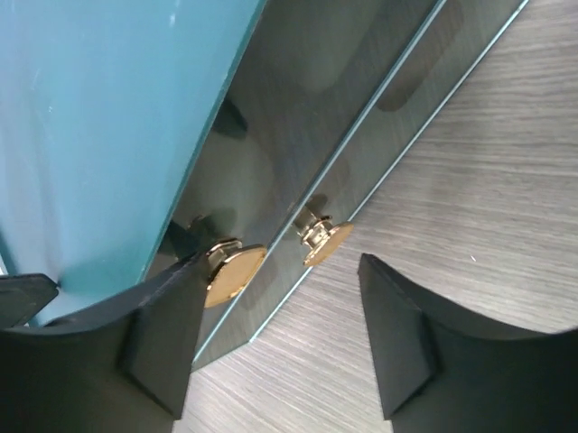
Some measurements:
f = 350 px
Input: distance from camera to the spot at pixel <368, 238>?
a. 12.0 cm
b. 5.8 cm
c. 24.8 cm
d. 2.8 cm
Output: c.
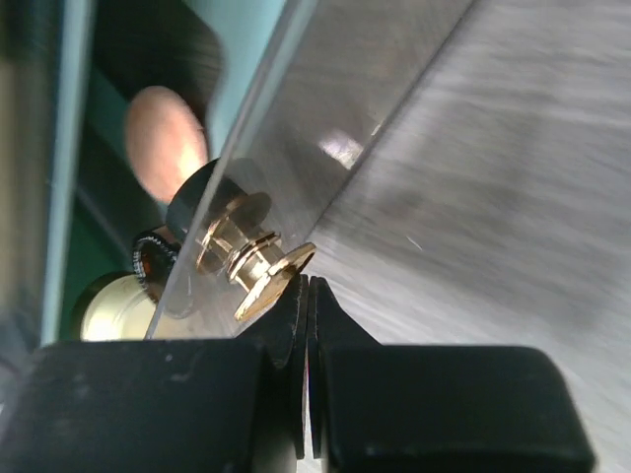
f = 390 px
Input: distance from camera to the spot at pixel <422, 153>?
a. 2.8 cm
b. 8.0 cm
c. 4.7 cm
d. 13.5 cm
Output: d.
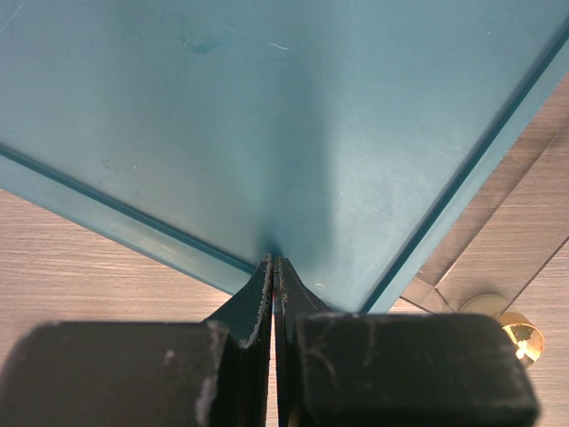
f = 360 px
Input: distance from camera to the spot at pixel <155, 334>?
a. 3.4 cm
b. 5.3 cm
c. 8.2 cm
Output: a.
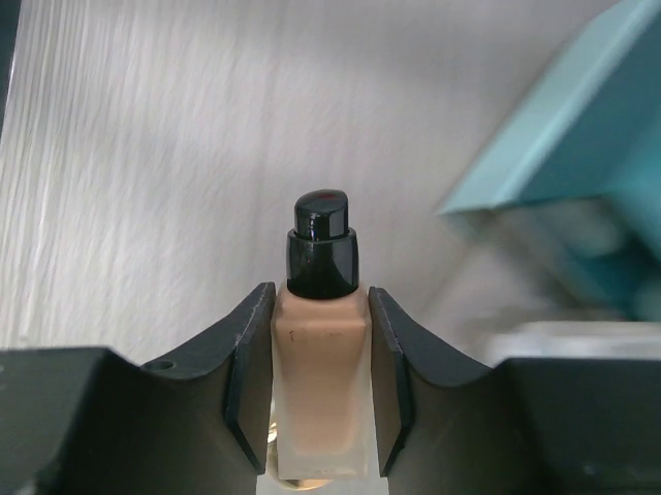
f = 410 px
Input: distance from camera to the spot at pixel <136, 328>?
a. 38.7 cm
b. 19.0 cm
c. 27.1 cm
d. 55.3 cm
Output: c.
